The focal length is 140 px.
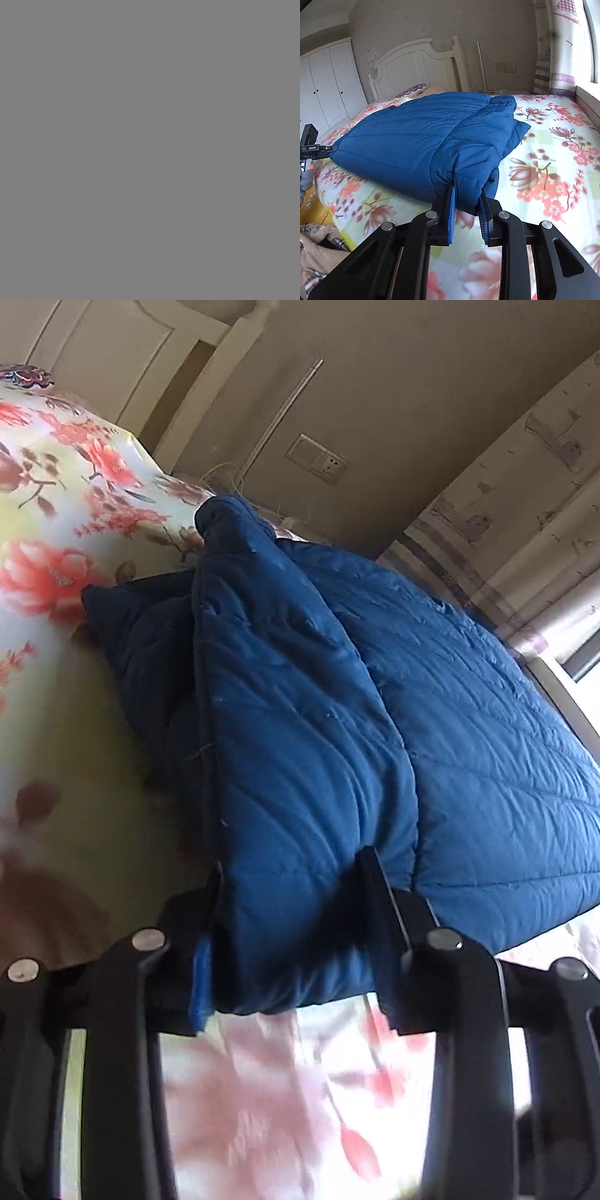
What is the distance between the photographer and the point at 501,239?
60mm

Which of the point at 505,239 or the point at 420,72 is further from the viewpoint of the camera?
the point at 420,72

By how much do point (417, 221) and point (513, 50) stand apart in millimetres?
1221

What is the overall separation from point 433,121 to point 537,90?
80.6cm

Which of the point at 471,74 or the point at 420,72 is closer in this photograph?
the point at 471,74

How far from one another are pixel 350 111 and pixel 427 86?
1530 millimetres

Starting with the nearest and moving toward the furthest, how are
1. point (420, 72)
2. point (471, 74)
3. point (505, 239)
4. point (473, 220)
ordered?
point (505, 239)
point (473, 220)
point (471, 74)
point (420, 72)

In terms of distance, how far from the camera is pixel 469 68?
1087 millimetres

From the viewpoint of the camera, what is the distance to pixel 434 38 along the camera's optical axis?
40.86 inches

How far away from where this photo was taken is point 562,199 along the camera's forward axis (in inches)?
4.98

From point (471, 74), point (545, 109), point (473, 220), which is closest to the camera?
point (473, 220)

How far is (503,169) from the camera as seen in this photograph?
7.71 inches

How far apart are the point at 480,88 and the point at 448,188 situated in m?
1.216

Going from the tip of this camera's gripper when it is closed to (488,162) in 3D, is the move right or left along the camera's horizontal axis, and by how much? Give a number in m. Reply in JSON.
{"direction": "right", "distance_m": 0.024}

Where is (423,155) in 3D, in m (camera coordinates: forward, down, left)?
(0.150, 0.006, 0.029)

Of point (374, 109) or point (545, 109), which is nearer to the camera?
point (545, 109)

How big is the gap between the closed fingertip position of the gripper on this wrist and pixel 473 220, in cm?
4.6

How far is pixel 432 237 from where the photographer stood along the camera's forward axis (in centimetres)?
6.4

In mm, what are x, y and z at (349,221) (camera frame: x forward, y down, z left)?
(172, 117, 171)

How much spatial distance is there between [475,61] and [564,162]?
115.4 centimetres

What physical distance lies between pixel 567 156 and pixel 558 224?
127mm

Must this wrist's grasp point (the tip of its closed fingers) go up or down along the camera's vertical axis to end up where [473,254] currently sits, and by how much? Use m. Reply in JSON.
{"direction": "down", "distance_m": 0.065}

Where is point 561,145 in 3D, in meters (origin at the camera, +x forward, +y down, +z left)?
(0.199, -0.009, -0.199)

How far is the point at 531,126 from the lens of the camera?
27.3 centimetres

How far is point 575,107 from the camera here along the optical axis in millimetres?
293

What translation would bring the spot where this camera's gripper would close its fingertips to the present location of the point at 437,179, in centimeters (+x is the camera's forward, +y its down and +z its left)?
(0.0, -1.2, 2.3)

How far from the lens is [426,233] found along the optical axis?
6.2 centimetres
